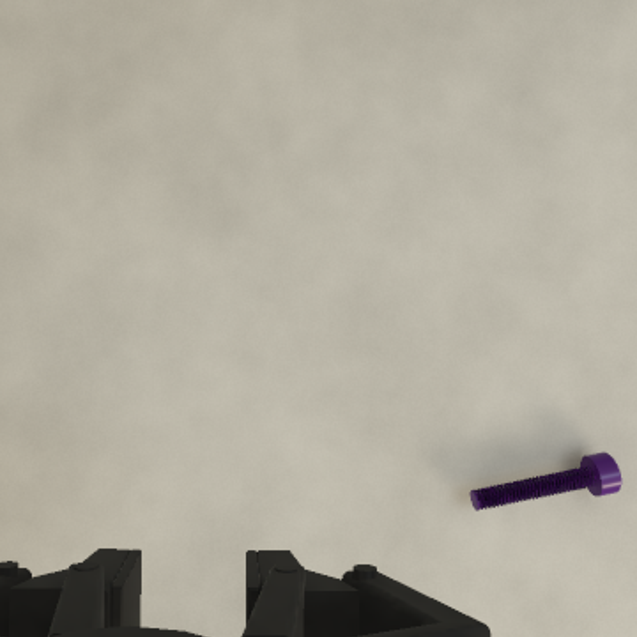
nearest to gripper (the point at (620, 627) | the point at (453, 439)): the point at (453, 439)
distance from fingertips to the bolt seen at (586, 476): 6.7 inches
